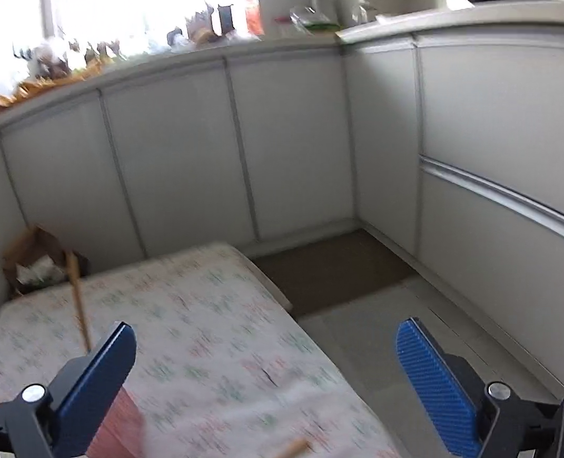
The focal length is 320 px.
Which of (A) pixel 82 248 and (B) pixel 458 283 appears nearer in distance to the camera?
(B) pixel 458 283

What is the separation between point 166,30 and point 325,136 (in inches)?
39.14

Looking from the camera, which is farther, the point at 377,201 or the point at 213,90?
the point at 377,201

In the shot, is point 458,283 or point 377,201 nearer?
point 458,283

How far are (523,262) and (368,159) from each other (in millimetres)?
646

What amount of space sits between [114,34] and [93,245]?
1067mm

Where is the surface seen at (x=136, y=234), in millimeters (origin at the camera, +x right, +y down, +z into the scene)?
(-488, 16, 1013)

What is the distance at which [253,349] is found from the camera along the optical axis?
0.421 m

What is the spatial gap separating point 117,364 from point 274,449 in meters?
0.271

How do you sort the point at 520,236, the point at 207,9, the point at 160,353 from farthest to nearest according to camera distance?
the point at 207,9, the point at 520,236, the point at 160,353

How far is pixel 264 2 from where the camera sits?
1.299 m

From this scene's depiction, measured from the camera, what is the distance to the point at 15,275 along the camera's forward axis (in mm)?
687

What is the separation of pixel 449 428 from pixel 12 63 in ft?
4.907

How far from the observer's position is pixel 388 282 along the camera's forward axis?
99.7 cm

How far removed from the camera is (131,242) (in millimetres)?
1019

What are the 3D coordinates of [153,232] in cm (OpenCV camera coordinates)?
(-43.1, 1.1, 103.2)

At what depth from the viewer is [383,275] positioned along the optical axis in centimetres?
103.7

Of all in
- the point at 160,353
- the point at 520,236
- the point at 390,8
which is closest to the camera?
the point at 160,353

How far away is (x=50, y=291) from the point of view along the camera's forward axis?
0.583 meters

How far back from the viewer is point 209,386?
1.208 feet

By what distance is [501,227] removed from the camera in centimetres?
58.4

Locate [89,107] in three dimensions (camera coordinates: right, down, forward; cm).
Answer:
(-58.0, -37.6, 81.3)

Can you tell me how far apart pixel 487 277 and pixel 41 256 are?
1.213m
